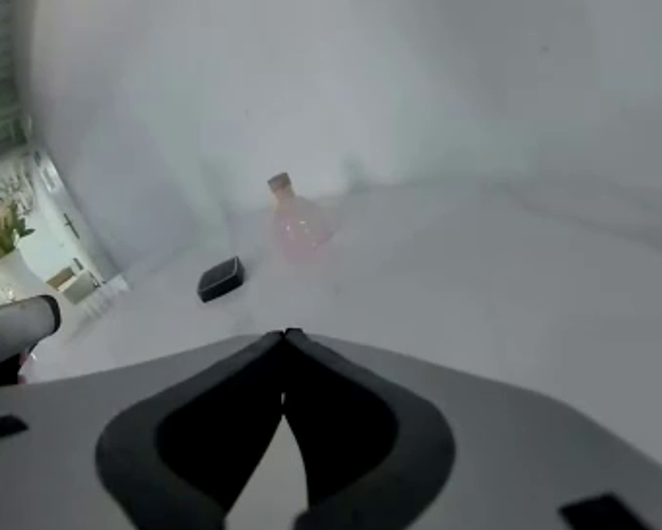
Question: Straight-line distance, the spot at (208, 313) to the spot at (105, 212)? Answer in millimetres. No need to be exact.
Answer: 1615

Question: Compute the norm of the vector from the spot at (270, 107) to the spot at (140, 189). Answer in millimetres. No need to be exact.
Answer: 807

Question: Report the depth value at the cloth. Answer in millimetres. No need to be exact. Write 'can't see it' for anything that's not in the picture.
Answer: can't see it

Question: Give the pixel coordinates of the small pink bottle. Write 'can't see it' for anything that's not in the picture.
Answer: (294, 216)

